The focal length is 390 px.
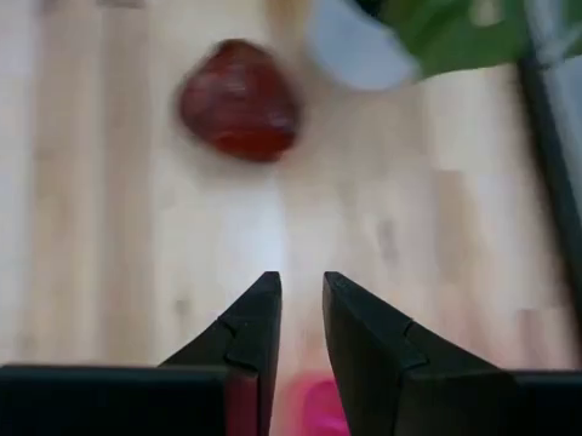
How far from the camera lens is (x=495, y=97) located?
1.194ft

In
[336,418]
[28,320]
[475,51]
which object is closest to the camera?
[475,51]

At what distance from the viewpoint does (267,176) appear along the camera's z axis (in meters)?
0.298

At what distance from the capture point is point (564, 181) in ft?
1.125

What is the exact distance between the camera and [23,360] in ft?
0.765

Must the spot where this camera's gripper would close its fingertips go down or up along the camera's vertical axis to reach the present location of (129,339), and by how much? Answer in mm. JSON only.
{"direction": "down", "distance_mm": 61}

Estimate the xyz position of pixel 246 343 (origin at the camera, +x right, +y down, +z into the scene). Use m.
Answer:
(-0.007, 0.021, 0.065)

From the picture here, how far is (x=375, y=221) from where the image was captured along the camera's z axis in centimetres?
31.0

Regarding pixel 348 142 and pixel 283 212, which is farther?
pixel 348 142

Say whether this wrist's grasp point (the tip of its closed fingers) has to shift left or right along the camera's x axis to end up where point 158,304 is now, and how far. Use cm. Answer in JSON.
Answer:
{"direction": "left", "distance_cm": 9.2}

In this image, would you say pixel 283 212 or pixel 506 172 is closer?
pixel 283 212

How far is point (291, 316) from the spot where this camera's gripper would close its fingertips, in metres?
0.176

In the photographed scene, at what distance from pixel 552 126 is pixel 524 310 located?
6.32 inches

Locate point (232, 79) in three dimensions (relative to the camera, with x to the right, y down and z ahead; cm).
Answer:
(-3.6, -8.5, 23.9)

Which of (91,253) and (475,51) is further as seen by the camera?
(91,253)

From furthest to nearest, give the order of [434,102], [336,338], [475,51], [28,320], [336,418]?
[434,102]
[336,418]
[28,320]
[475,51]
[336,338]

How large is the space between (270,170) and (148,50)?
0.134 m

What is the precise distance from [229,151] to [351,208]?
0.354 ft

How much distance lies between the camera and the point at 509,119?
14.24 inches

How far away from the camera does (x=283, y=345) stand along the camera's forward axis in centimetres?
27.3

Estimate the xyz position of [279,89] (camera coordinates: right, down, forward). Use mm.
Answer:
(-8, -84, 255)

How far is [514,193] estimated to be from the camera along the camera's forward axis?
13.62 inches

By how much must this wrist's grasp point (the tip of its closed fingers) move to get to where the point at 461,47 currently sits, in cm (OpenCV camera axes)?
(7.3, -9.5, 7.1)

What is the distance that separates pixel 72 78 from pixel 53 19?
51 mm

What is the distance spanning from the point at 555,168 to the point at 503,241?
0.259 ft

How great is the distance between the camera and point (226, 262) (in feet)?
0.907

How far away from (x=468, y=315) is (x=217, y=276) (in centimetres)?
19.4
